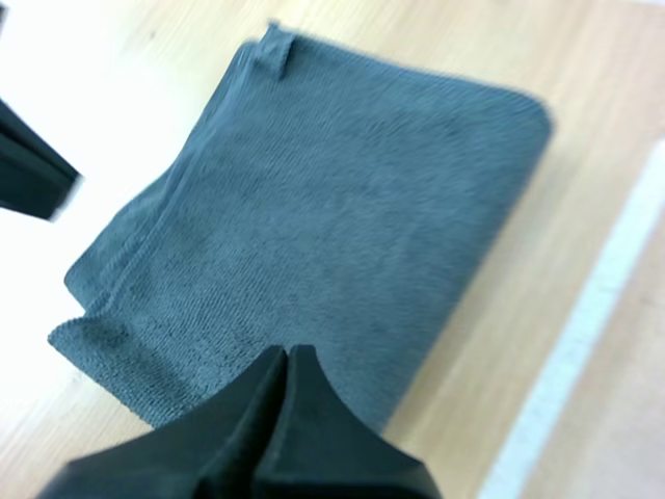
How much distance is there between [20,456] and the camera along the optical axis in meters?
0.203

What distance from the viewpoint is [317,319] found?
0.168 metres

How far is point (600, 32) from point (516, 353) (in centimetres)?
15.2

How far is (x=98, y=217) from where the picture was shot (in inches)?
9.41

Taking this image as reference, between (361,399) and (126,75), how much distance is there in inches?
10.30

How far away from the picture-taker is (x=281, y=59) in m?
0.212

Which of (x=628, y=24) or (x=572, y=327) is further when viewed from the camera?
(x=628, y=24)

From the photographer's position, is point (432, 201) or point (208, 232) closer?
point (432, 201)

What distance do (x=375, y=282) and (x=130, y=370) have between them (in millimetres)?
114

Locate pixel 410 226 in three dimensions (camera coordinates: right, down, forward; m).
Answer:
(0.032, -0.012, 0.176)

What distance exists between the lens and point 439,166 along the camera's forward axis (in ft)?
0.576

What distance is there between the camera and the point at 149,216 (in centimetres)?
20.6

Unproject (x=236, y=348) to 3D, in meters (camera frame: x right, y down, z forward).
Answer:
(-0.043, 0.041, 0.171)

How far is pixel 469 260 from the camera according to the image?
16.4cm

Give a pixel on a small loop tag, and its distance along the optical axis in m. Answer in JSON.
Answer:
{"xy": [275, 47], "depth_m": 0.216}

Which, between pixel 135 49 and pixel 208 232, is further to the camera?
pixel 135 49

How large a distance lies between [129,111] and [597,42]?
10.46 inches

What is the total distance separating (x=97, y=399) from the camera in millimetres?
201
